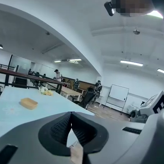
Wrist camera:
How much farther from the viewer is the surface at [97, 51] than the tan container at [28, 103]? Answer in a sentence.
Depth-wise, the surface at [97, 51] exceeds the tan container at [28, 103] by 2.62 m.
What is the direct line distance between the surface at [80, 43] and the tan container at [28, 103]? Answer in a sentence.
Taking depth into account, the surface at [80, 43] and the tan container at [28, 103] are 2.14 m apart.
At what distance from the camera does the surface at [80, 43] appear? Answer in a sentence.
The surface at [80, 43] lies at roughly 1.80 m from the camera.
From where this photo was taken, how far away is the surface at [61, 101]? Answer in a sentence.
The distance between the camera and the surface at [61, 101] comes out to 0.82 m.
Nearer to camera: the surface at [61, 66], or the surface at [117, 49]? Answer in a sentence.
Of the two, the surface at [61, 66] and the surface at [117, 49], the one nearest the camera is the surface at [117, 49].
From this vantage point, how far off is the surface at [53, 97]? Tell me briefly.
The surface at [53, 97] sits 0.87 m from the camera.
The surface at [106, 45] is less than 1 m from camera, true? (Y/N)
N
